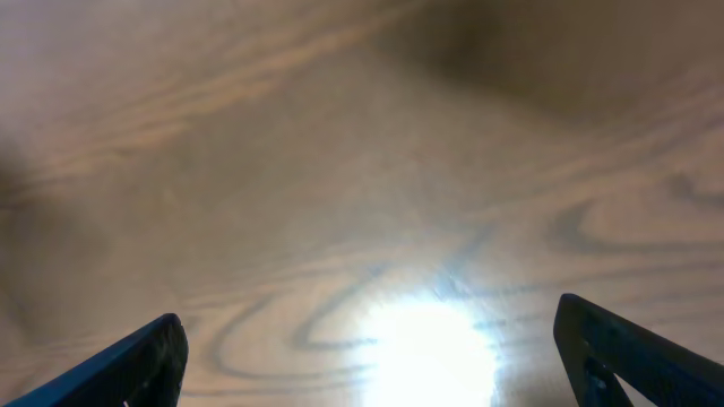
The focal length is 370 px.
- camera to point (419, 25) distance pls
- Around 28.9 cm
- How much distance separates the camera from point (703, 123)?
- Around 24.1 cm
- Estimate depth: point (283, 318).
- Around 32.8 cm
- what is distance between point (384, 178) and point (44, 268)
- Around 40.1 cm
- depth of point (376, 143)
- Around 30.1 cm
